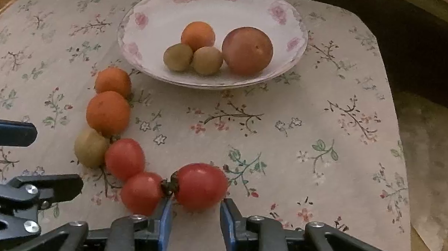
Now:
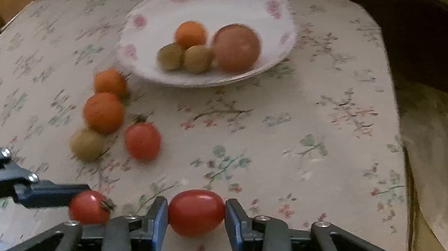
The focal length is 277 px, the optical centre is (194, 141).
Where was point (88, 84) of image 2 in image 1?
[85, 83]
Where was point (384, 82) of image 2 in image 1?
[384, 89]
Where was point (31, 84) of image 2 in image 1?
[21, 81]
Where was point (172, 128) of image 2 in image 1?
[182, 131]
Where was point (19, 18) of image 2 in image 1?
[6, 12]
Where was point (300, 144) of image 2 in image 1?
[312, 148]
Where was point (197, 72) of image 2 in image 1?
[206, 74]
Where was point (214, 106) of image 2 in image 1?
[224, 109]
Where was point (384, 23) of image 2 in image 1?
[379, 34]
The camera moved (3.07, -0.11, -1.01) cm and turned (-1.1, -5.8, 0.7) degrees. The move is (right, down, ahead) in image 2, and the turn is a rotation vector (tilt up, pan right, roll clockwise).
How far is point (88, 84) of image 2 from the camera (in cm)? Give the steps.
Same point in image 1: (85, 83)
Lens distortion: too large to triangulate
Estimated depth ≈ 27.5 cm
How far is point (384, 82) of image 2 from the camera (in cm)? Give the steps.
Same point in image 1: (384, 89)
Lens distortion: too large to triangulate
Estimated depth ≈ 22.1 cm
